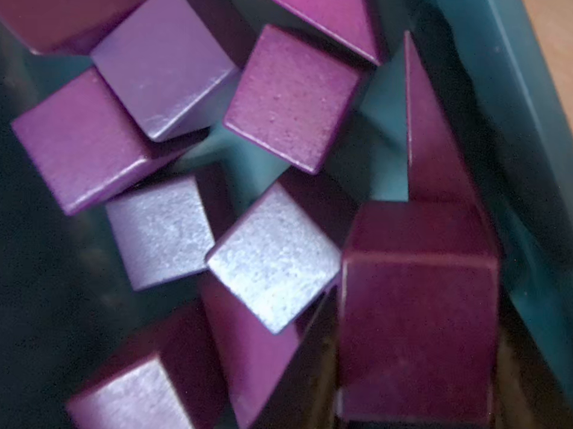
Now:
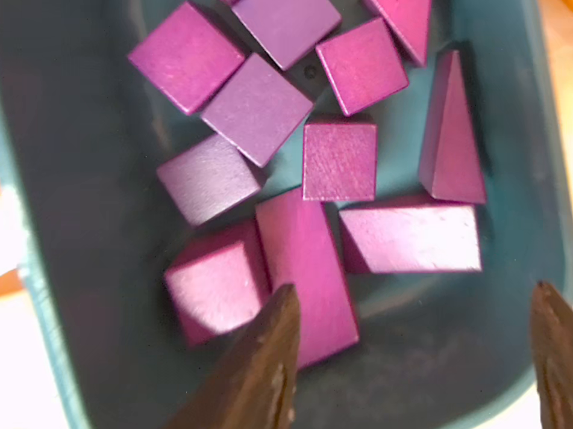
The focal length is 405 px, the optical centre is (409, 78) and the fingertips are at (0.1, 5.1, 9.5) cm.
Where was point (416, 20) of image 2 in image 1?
[343, 1]
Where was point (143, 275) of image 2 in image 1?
[52, 402]
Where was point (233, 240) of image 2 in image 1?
[146, 353]
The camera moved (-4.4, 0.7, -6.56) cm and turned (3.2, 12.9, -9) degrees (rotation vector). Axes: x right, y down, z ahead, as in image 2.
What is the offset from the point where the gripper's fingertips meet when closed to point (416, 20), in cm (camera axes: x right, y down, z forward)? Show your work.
Same point in image 1: (343, 1)
Lens distortion: small
With the camera's turn undone = (343, 1) rotated by (-3.2, -12.9, 9) degrees = (258, 3)
Parallax in x = 258 - 416 = -158 px
Pixels from centre = 258 - 409 = -151 px
Depth = (focal length × move right - pixels from centre × move ahead) / parallax = (405 × (-4.4) - (-151) × (-6.56)) / (-158) = (-1782 - 990.56) / (-158) = -2772.56 / (-158) = 17.5 cm
Right of the camera ≈ 0.3 cm
Down from the camera ≈ -2.3 cm
Offset = (right, down, depth) - fingertips = (0.3, -2.3, 17.5) - (0.1, 5.1, 9.5) = (0.2, -7.4, 8.0) cm
Is that point where the fingertips would close? no
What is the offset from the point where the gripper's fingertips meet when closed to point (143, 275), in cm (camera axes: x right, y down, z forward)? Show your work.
Same point in image 1: (52, 402)
Lens distortion: small
With the camera's turn undone = (52, 402) rotated by (-3.2, -12.9, 9) degrees = (-260, 461)
Parallax in x = -260 - 143 = -403 px
Pixels from centre = -260 - 409 = -669 px
Depth = (focal length × move right - pixels from centre × move ahead) / parallax = (405 × (-4.4) - (-669) × (-6.56)) / (-403) = (-1782 - 4388.64) / (-403) = -6170.64 / (-403) = 15.3 cm
Right of the camera ≈ -10.1 cm
Down from the camera ≈ 7.0 cm
Offset = (right, down, depth) - fingertips = (-10.1, 7.0, 15.3) - (0.1, 5.1, 9.5) = (-10.2, 1.9, 5.8) cm
Is that point where the fingertips would close? no
